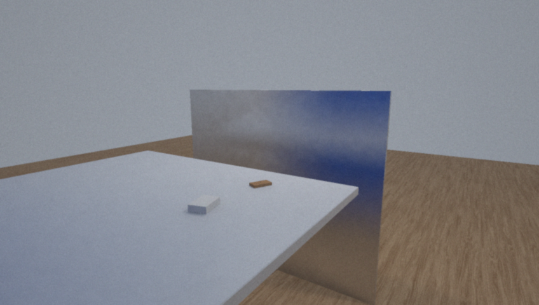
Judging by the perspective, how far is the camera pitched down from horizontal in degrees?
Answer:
12
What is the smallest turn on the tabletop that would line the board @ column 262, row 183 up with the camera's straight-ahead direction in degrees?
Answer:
59
